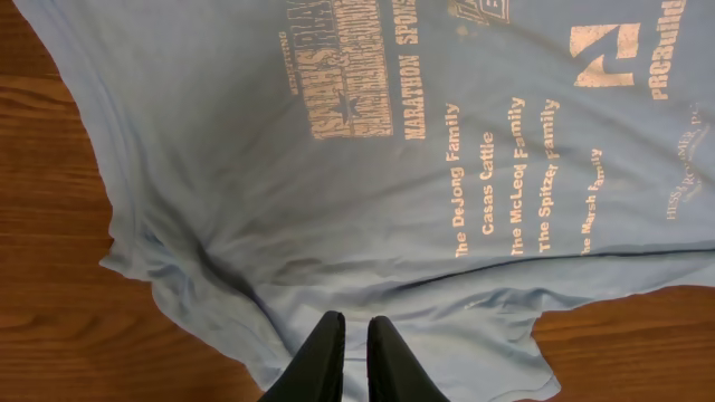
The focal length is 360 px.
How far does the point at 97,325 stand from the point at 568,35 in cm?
36.4

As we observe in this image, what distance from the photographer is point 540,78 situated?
214 mm

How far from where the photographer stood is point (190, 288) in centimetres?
24.9

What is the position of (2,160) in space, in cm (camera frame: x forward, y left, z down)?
(21.2, 21.1, -2.5)

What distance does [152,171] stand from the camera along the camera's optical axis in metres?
0.220

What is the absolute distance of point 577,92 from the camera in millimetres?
219

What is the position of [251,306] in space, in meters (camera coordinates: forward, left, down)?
(0.257, 0.076, 0.074)

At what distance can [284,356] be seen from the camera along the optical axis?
0.267 m

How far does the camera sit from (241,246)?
0.243m

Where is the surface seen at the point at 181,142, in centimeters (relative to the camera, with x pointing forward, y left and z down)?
(21.5, 10.6, -3.6)

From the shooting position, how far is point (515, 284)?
0.864ft

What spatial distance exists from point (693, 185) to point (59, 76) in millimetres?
401

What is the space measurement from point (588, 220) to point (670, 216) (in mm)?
61

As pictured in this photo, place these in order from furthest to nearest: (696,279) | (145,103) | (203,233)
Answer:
(696,279) > (203,233) > (145,103)

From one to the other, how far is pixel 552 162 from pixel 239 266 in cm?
21.9

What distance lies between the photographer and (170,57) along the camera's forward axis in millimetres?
197

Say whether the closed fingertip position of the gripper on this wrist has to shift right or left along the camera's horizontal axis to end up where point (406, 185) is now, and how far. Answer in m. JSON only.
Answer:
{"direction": "right", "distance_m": 0.031}

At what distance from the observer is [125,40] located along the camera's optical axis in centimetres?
19.2

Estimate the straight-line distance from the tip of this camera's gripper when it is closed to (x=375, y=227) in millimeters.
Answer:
150

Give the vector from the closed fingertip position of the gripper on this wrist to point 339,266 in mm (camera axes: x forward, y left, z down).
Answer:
(157, 13, 11)

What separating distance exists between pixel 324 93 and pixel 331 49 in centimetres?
2.4

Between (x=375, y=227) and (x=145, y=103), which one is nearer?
(x=145, y=103)

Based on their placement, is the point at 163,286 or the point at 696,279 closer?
the point at 163,286

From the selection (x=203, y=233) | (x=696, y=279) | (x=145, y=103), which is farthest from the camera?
(x=696, y=279)

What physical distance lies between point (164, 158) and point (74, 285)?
0.117 metres

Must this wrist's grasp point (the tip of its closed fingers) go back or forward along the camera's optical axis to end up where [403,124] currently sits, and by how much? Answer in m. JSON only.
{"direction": "forward", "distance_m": 0.125}

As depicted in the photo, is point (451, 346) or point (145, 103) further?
point (451, 346)
